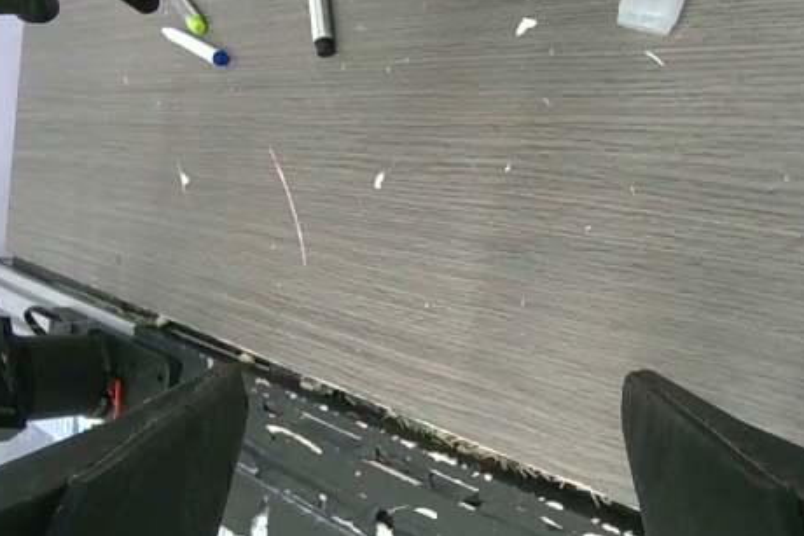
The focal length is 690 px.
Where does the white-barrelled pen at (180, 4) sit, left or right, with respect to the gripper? left
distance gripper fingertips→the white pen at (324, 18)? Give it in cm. 29.2 centimetres
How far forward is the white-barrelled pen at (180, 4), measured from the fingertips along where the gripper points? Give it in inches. 14.7 inches
